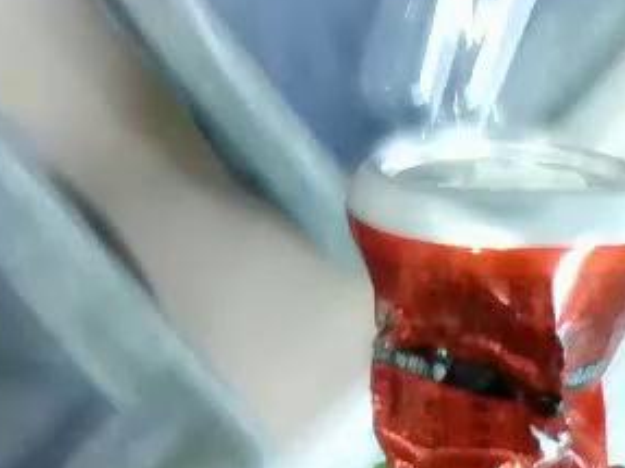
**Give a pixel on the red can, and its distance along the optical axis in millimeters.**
499,423, 117 millimeters

